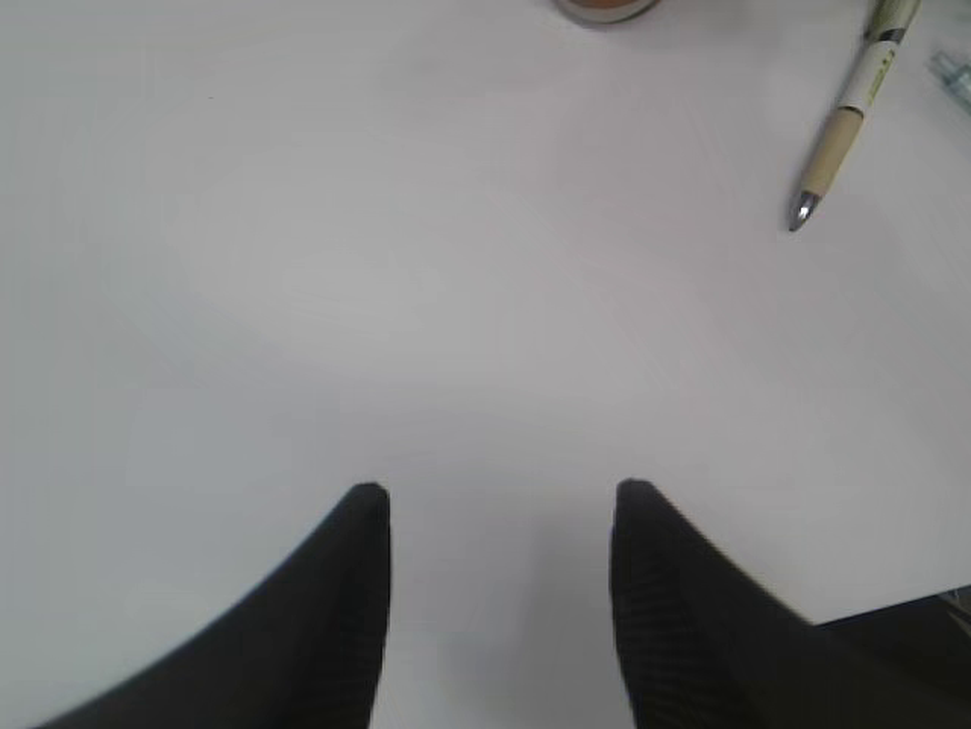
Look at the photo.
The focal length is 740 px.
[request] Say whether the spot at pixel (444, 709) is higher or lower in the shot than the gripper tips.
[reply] lower
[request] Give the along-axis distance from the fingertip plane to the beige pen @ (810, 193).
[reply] approximately 20.4 centimeters
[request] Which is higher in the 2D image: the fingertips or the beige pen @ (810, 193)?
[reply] the beige pen @ (810, 193)
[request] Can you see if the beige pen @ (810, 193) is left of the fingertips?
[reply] no
